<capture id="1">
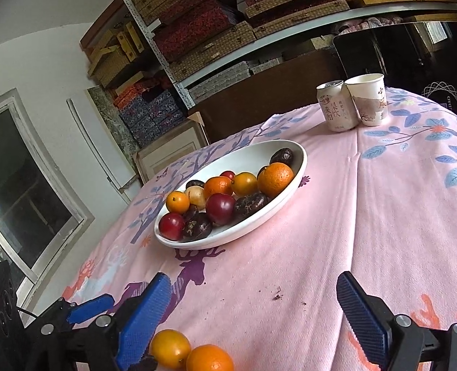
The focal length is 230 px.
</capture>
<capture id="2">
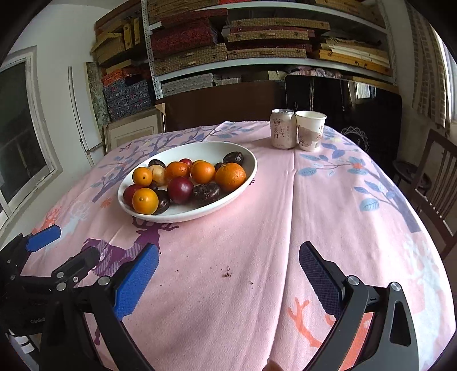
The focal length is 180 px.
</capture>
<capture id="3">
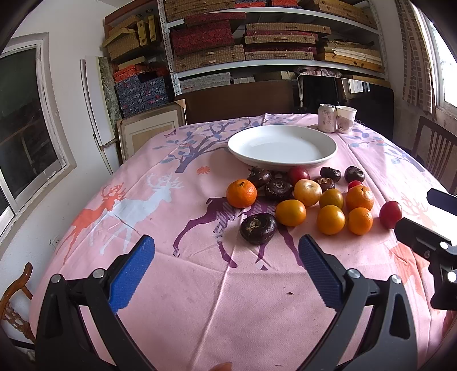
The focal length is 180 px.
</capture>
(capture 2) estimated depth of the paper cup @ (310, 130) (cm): 33.4
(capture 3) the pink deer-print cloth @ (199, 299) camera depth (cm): 15.0
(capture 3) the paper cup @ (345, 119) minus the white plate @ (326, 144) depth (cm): 6.2
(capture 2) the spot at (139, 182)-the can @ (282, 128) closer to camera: spot at (139, 182)
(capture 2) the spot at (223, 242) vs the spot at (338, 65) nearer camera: spot at (223, 242)
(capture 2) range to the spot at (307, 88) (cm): 85.1
